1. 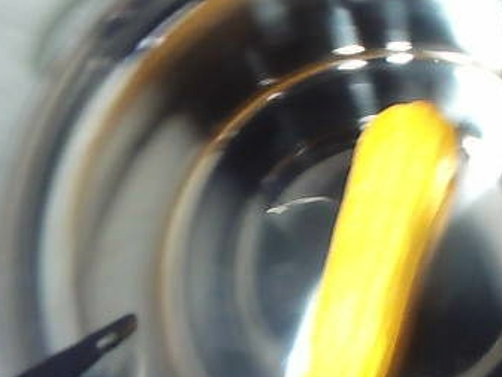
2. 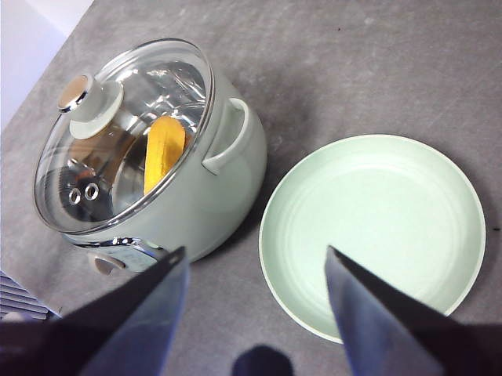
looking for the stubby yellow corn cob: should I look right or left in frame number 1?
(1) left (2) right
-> (2)
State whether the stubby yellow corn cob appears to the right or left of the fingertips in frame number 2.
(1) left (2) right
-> (1)
